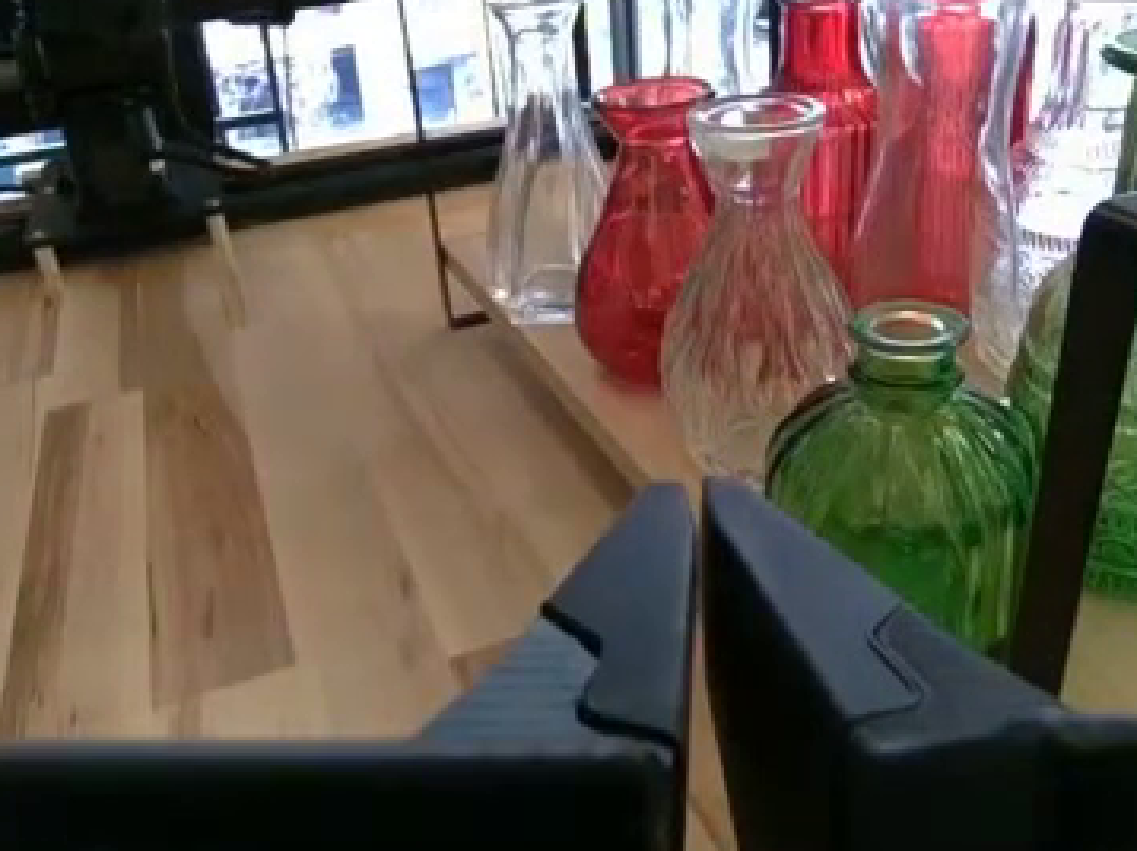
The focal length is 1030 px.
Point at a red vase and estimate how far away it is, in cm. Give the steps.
Position in the image: (643, 246)
Opposite edges: (631, 381), (660, 78)
Apparent size = √((660 − 631)² + (381 − 78)²) = 304 px
Actual size ≈ 10.7 cm
Depth = focal length × actual size / apparent size = 1030 × 10.7 / 304 = 36.3 cm
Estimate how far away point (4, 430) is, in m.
0.476
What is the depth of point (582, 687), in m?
0.063
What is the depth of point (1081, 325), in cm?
14.0
